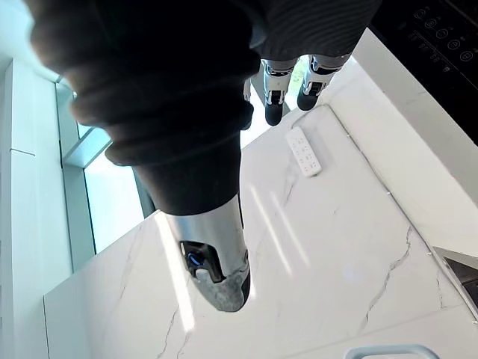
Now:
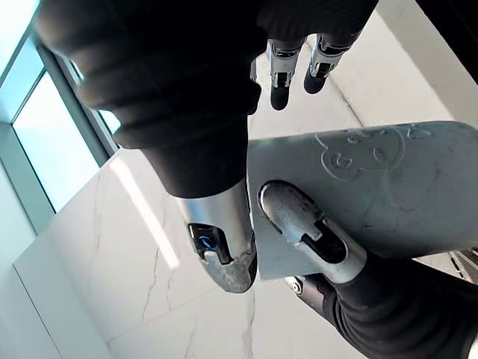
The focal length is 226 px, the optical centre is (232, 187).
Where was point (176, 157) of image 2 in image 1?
on the gripper
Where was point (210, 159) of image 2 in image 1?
on the gripper
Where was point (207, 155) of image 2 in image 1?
on the gripper
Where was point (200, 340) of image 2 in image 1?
out of view
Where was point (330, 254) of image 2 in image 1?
moved
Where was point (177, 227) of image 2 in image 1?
hidden
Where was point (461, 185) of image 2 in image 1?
out of view
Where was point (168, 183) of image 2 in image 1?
on the gripper
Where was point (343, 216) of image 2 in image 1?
out of view
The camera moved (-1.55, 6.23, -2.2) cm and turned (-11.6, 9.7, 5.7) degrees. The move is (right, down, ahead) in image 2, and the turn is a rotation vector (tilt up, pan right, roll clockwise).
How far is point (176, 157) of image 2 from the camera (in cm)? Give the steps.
Same point in image 1: it moves with the camera, so can't triangulate
Depth: about 6.0 cm
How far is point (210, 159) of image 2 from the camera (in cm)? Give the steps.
Same point in image 1: it moves with the camera, so can't triangulate
Depth: about 6.2 cm
